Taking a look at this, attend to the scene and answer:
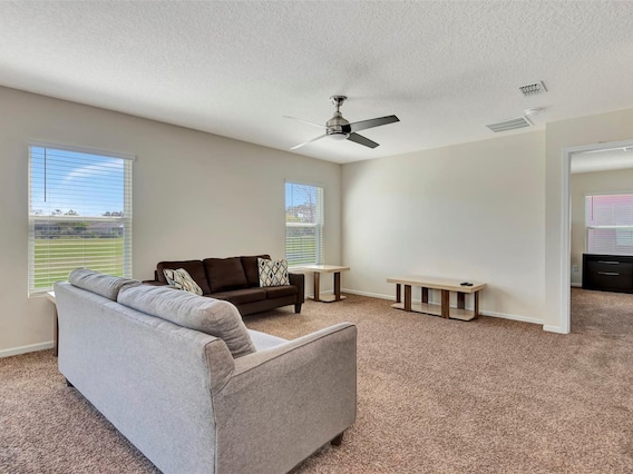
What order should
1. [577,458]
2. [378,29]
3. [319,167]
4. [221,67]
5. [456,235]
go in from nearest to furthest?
[577,458] < [378,29] < [221,67] < [456,235] < [319,167]

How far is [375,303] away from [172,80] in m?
4.36

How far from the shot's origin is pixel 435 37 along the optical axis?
7.96 ft

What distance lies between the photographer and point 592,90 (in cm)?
329

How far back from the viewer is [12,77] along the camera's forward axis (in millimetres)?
3159

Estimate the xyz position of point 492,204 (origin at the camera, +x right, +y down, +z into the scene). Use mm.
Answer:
(2548, -476, 5072)

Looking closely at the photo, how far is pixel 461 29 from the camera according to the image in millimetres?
2329

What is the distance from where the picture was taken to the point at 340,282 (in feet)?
21.7

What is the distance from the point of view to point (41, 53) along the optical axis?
2731mm

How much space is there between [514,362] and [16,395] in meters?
4.10

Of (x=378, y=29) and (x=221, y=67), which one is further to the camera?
(x=221, y=67)

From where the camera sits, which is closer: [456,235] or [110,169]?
[110,169]

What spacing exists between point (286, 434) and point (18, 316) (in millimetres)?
3334

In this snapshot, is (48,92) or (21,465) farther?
(48,92)

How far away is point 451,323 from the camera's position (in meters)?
4.64

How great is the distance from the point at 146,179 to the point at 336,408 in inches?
143

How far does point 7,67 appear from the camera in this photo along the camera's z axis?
2.96 meters

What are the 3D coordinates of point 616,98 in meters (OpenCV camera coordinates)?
(3.01, -1.39, 3.48)

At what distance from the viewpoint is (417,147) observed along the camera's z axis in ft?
18.4

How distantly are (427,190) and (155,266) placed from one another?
4.19 meters

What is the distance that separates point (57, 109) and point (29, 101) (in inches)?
8.7

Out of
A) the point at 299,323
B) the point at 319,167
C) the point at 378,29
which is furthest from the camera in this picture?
the point at 319,167

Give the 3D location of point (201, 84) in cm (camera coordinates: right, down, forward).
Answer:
(-105, -140, 324)
